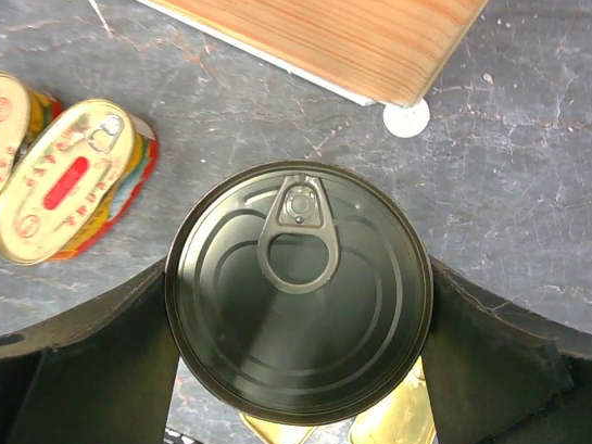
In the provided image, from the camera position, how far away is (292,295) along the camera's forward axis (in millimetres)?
116

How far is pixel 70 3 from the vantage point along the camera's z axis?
372 mm

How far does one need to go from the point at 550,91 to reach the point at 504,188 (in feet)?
0.277

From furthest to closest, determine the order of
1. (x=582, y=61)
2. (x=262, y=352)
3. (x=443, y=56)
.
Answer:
1. (x=582, y=61)
2. (x=443, y=56)
3. (x=262, y=352)

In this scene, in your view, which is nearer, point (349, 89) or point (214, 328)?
point (214, 328)

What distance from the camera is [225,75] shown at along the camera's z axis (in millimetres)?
355

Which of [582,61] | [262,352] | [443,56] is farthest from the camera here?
[582,61]

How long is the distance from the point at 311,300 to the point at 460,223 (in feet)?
0.827

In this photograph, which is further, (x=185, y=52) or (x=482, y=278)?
(x=185, y=52)

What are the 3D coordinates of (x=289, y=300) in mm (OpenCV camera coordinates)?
(-2, 21, 116)

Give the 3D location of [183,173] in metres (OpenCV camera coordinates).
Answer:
(-0.095, -0.041, 0.358)

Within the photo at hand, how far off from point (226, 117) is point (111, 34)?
129 millimetres

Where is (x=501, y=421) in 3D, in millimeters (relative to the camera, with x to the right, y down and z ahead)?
(39, 38, 80)

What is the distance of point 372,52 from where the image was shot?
252 mm

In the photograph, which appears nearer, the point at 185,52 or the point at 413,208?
the point at 413,208

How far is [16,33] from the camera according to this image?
1.236 feet

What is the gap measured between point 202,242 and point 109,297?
2.9cm

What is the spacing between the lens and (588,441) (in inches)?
2.36

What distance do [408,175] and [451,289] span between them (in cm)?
24.2

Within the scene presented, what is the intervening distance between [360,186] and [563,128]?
0.291 m

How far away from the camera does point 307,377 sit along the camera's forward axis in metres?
0.114

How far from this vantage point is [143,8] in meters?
0.364

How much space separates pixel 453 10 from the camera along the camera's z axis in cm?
17.6
